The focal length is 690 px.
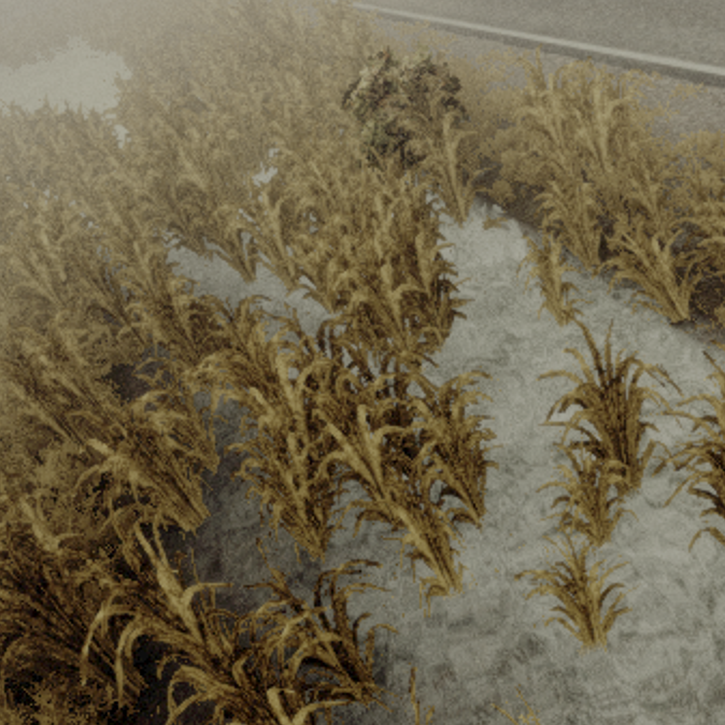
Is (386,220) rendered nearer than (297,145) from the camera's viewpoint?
Yes

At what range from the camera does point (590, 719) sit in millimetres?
4799

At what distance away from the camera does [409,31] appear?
1614cm

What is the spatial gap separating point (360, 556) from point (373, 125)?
19.0 ft

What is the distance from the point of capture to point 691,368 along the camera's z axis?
635 cm

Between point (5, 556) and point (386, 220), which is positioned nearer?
point (5, 556)

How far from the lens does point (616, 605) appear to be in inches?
205

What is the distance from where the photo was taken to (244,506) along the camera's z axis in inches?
284

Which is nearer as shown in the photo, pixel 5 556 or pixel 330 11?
pixel 5 556

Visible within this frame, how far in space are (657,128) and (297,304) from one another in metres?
5.62

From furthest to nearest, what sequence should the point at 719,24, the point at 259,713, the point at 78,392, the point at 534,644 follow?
the point at 719,24, the point at 78,392, the point at 534,644, the point at 259,713

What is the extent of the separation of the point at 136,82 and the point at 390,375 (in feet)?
58.1

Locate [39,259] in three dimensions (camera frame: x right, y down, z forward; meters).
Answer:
(-4.50, -1.54, 10.20)

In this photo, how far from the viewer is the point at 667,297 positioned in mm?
6359

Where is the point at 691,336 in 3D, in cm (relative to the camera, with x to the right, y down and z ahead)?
(327, -26, 656)

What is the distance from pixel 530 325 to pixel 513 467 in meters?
1.88

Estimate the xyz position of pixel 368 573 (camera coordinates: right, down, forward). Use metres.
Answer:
(0.09, 1.69, 6.17)

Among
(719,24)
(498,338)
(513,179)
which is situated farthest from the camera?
(719,24)

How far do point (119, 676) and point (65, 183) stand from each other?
10586mm

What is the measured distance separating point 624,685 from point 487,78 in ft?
34.5

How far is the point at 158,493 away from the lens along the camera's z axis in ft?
21.6

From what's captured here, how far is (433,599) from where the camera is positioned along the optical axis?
5.79 m

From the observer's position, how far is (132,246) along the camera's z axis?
10.1 meters
